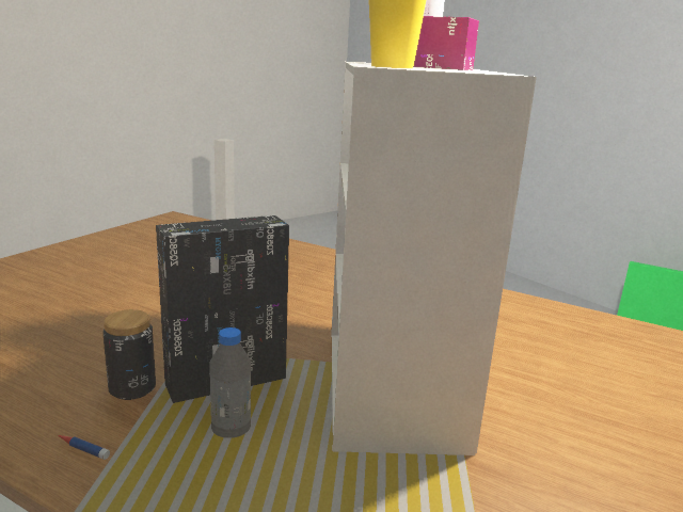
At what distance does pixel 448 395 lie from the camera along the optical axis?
31.32 inches

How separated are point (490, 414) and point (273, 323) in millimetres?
382

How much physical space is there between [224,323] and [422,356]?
1.062 ft

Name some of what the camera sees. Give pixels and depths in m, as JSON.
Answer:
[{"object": "jar", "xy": [129, 354], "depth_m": 0.883}, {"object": "box", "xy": [447, 43], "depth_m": 0.799}, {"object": "bottle", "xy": [231, 386], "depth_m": 0.810}, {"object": "marker", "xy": [86, 447], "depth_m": 0.787}]

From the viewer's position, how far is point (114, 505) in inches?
27.82

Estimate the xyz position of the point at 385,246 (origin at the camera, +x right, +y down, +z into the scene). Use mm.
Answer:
(56, -11, 720)

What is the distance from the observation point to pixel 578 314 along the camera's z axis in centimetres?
132.2

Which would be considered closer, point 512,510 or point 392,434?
point 512,510

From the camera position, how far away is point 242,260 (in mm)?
887

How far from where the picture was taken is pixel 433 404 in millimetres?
800

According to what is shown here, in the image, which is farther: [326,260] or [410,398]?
[326,260]

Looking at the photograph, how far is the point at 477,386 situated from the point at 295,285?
26.89 inches

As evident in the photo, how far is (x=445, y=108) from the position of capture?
2.182ft

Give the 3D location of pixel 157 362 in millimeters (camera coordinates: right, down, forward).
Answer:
(-329, 190, 1028)

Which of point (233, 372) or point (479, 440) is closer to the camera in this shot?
point (233, 372)

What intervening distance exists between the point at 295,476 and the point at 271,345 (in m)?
0.247

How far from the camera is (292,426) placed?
2.865 ft

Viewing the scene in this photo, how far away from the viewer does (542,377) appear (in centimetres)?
104.9
